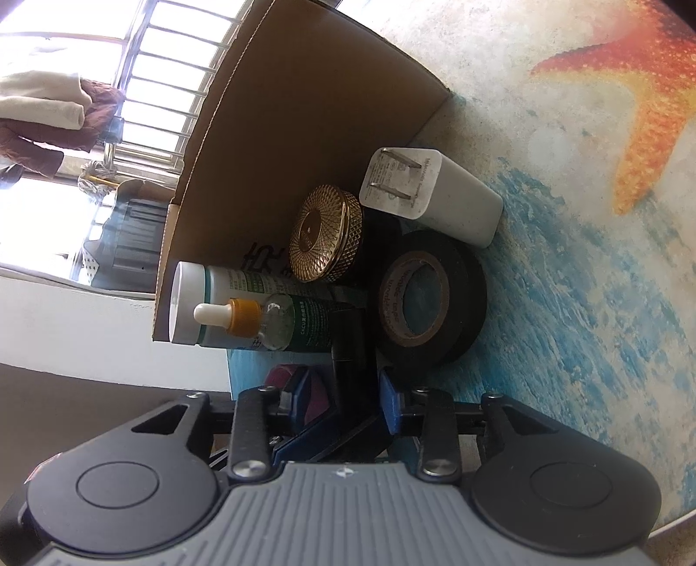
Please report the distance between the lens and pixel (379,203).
Depth: 4.8 in.

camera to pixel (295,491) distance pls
About 1.9 in from the camera.

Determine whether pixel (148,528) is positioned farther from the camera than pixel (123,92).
no

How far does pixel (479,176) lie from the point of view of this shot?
Its depth is about 5.3 in.

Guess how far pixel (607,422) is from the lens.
Around 3.1 in.

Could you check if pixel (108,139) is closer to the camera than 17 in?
no

